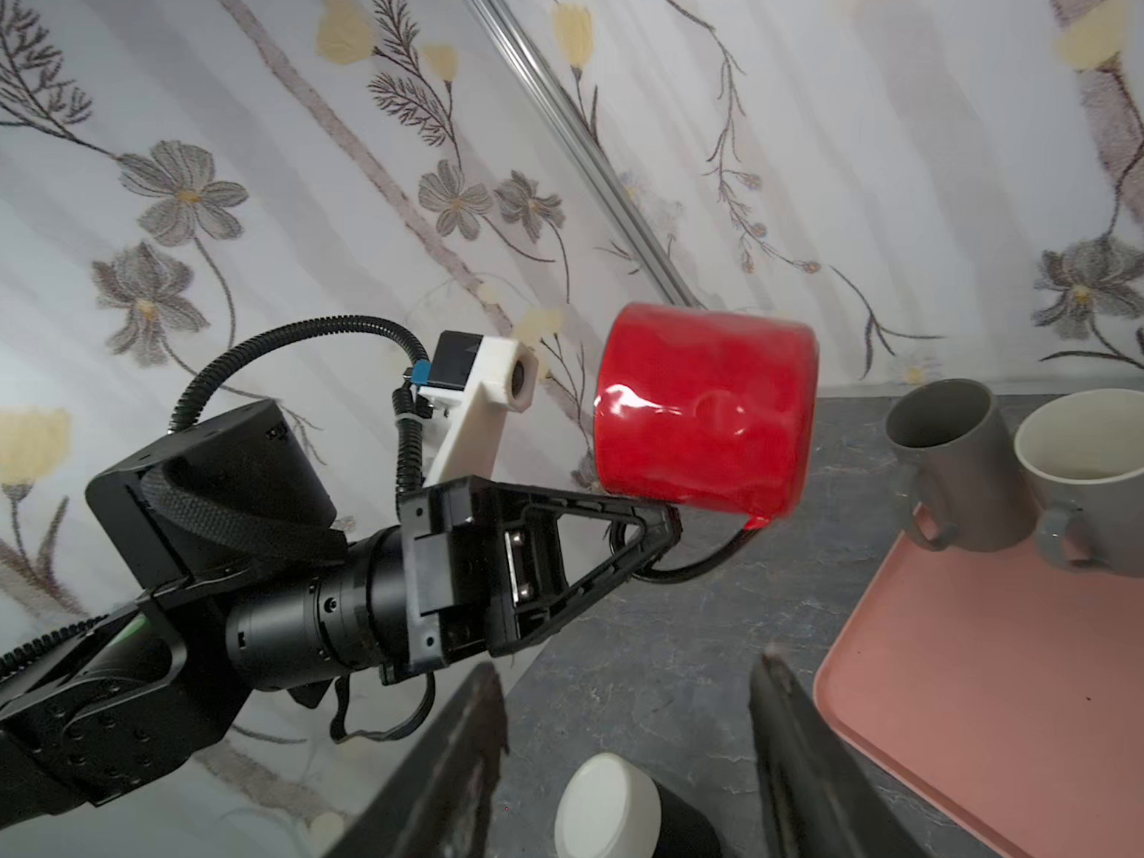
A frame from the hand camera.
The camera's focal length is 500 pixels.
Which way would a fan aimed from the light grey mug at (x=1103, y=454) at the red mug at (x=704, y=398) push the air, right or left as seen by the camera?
left

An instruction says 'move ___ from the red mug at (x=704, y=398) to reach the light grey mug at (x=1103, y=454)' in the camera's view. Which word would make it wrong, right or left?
left

